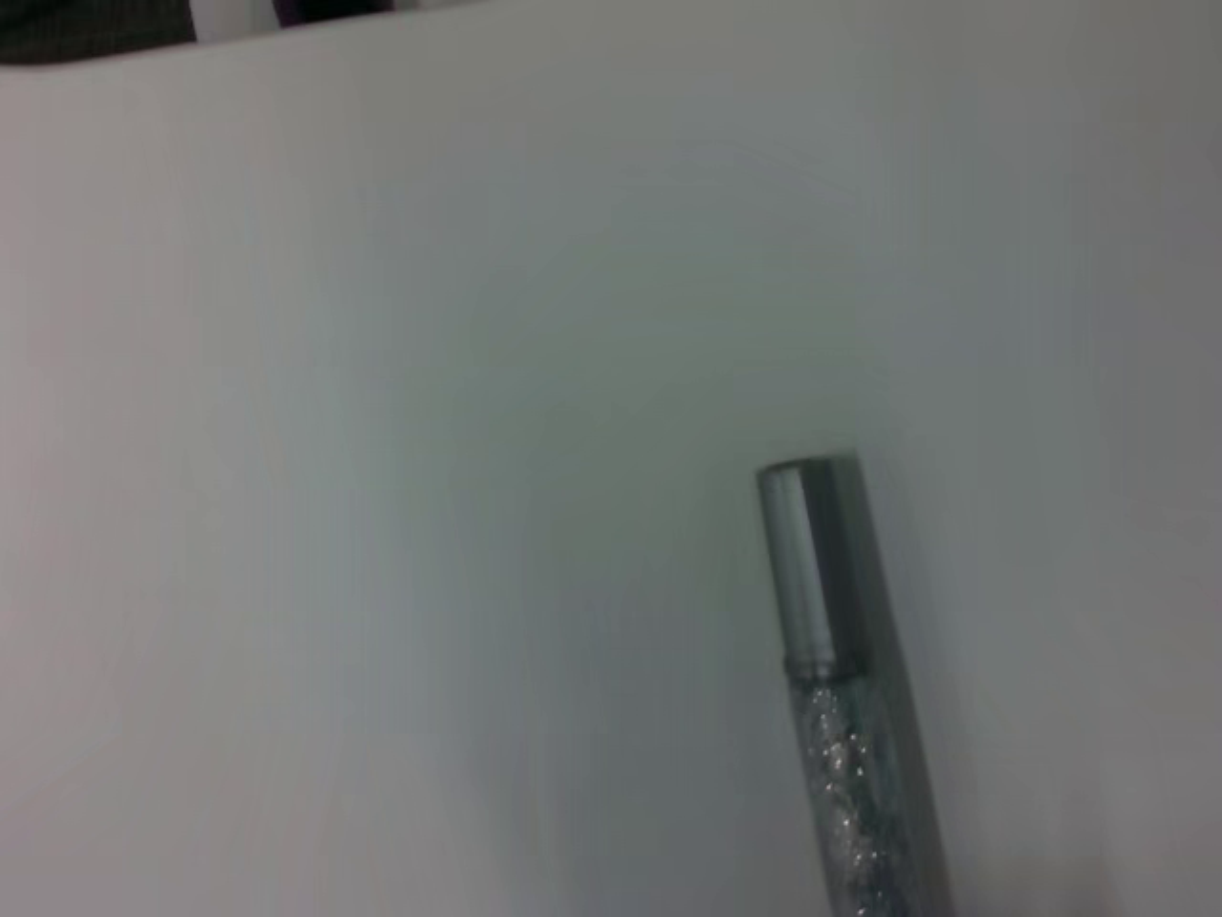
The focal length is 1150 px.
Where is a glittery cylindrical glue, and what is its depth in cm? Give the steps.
Position in the image: (846, 744)
Opposite edges: (793, 700), (876, 685)
Apparent size = sqrt((876 - 793)^2 + (700 - 685)^2) = 84 px
Actual size ≈ 1.3 cm
Distance from the camera = focal length * actual size / apparent size = 1150 * 1.3 / 84 = 17.8 cm
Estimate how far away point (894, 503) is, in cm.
18.4
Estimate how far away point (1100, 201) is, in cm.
18.5
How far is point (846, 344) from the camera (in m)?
0.182
